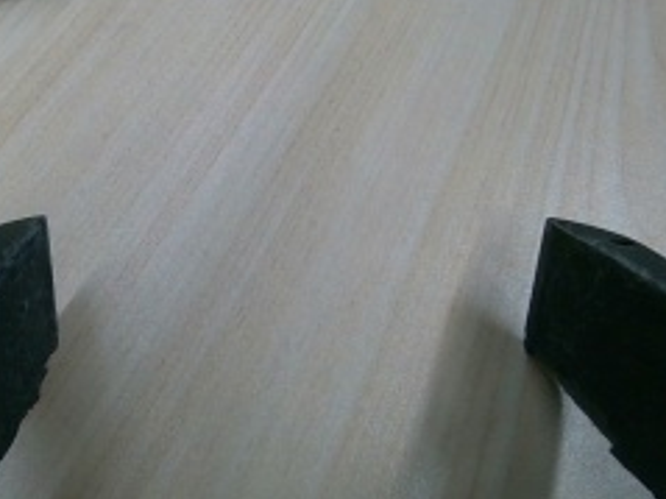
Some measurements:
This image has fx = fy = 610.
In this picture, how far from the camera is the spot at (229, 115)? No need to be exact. Around 12 cm.
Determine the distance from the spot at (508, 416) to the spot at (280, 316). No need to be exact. Around 4 cm.
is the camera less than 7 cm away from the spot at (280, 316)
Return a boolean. False
